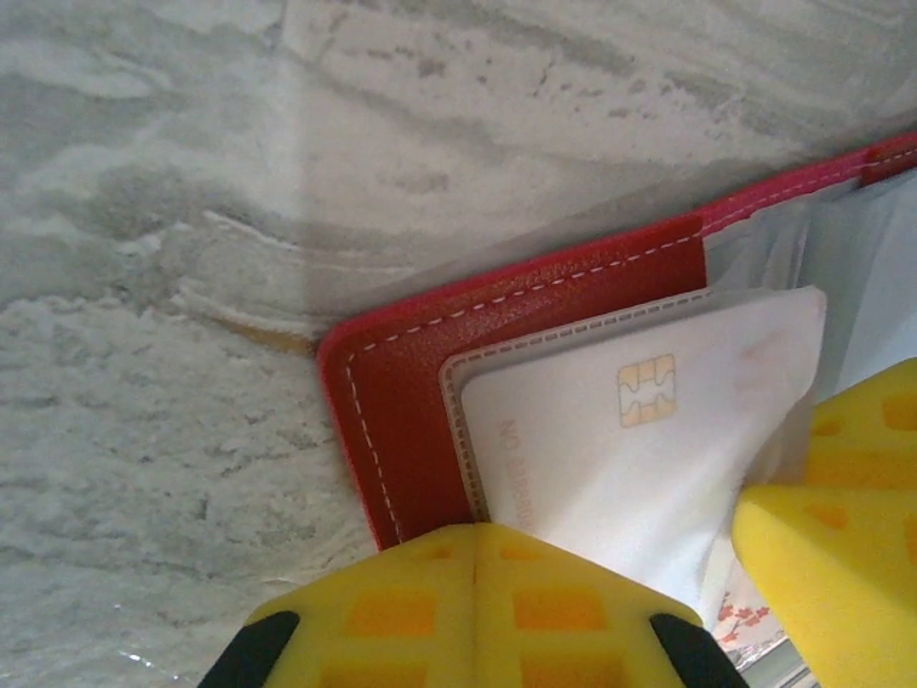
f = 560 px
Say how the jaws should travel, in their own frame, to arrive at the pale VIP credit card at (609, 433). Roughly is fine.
Right by 2 centimetres; up by 2 centimetres; forward by 0 centimetres
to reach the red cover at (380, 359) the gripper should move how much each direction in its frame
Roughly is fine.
Left by 1 centimetre; up by 4 centimetres; back by 0 centimetres
